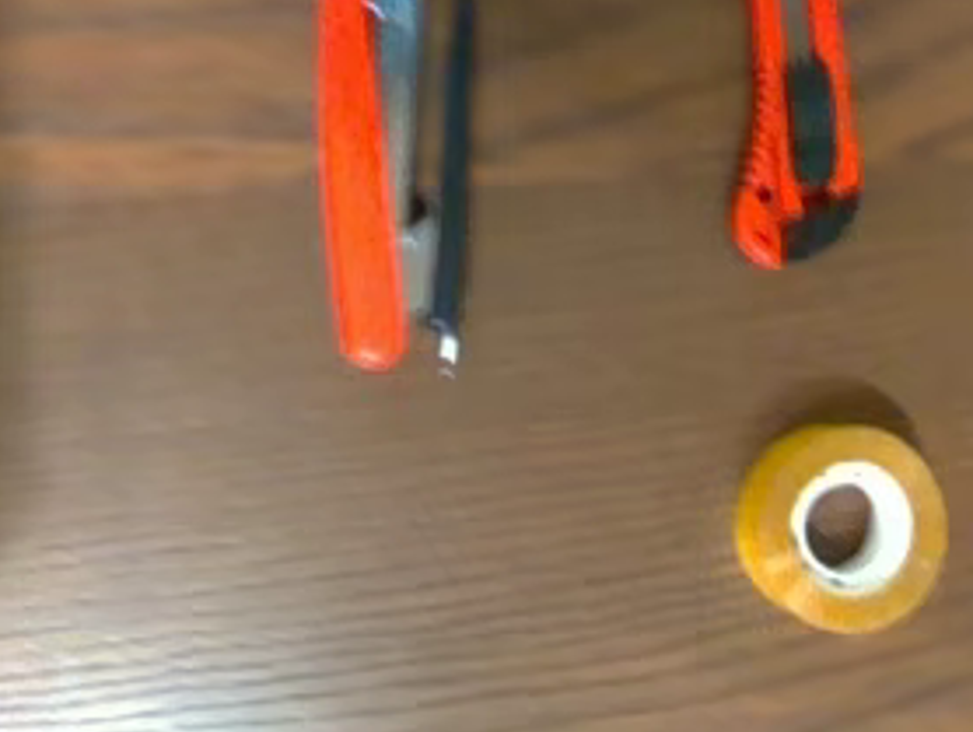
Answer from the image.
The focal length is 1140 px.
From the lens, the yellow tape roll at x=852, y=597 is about 31 cm away.
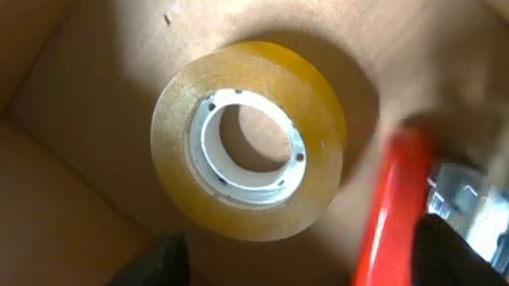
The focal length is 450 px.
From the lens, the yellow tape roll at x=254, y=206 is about 13 cm away.
